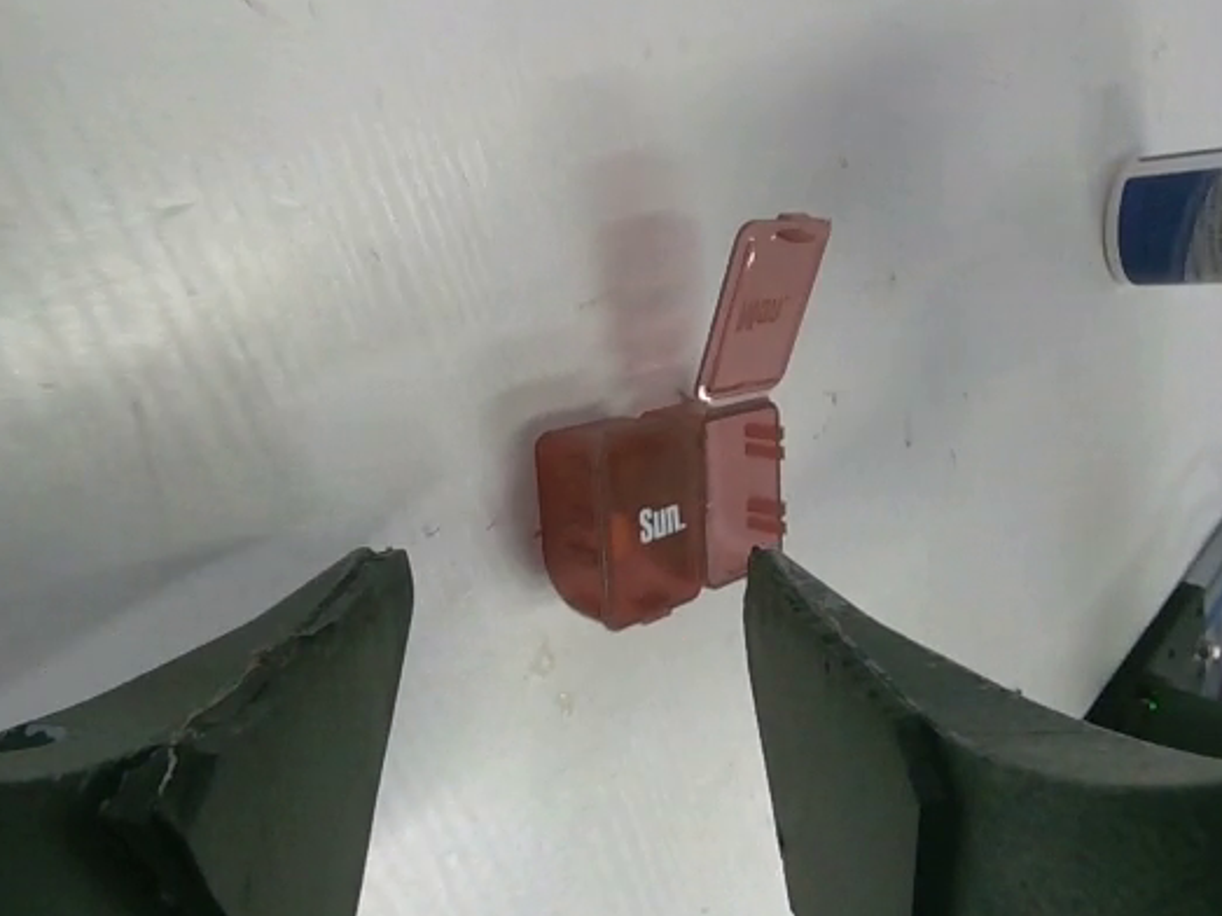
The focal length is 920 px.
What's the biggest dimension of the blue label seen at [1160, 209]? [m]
about 0.042 m

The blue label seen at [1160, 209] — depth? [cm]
about 34.2 cm

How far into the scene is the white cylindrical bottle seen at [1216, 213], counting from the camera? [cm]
about 32.8 cm

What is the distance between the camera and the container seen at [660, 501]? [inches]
about 7.2 in

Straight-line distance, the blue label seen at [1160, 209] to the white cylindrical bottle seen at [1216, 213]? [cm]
about 1.9 cm

